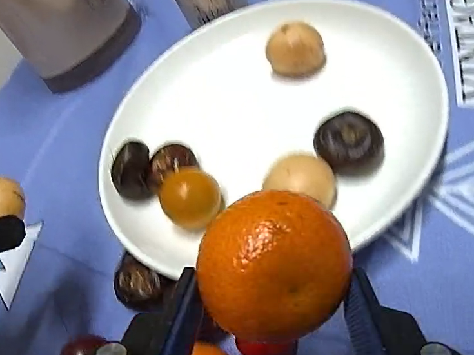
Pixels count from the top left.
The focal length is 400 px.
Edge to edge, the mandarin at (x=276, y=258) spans 44 millimetres.
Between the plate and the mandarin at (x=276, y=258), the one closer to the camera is the mandarin.
